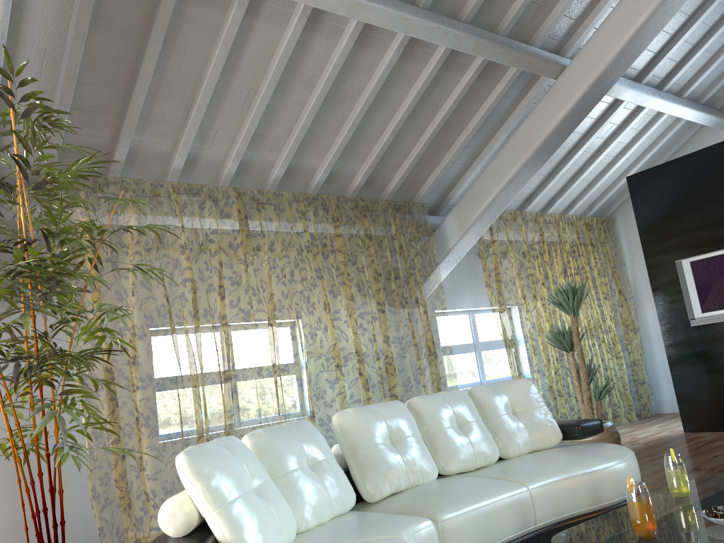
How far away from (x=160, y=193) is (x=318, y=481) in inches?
332

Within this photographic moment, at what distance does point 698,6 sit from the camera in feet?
18.8

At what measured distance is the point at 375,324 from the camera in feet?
32.5

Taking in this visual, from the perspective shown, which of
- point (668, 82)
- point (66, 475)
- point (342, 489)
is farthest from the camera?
point (668, 82)

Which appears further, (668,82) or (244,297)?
(244,297)

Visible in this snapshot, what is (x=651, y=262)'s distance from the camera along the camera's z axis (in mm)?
6295

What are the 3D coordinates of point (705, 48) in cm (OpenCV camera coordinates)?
(340, -221, 621)

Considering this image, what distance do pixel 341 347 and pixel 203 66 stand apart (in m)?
6.80

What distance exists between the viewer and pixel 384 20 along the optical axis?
13.5 feet

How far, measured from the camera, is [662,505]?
2.32m

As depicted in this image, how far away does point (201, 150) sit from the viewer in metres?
4.73

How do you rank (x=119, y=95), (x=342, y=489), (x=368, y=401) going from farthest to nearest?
(x=368, y=401) > (x=119, y=95) > (x=342, y=489)

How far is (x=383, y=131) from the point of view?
5377 millimetres

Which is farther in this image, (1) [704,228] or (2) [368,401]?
(2) [368,401]

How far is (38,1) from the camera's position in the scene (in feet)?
11.2

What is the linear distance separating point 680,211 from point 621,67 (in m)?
1.78

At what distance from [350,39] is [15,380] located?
3065 mm

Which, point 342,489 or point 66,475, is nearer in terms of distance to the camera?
point 342,489

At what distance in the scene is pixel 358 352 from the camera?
13652mm

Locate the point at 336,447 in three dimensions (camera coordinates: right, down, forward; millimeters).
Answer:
(-123, 837, 2987)

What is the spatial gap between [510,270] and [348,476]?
33.1 ft

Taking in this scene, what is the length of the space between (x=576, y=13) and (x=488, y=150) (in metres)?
1.45

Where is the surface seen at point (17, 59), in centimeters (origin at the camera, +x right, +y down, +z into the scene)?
(-199, -123, 362)
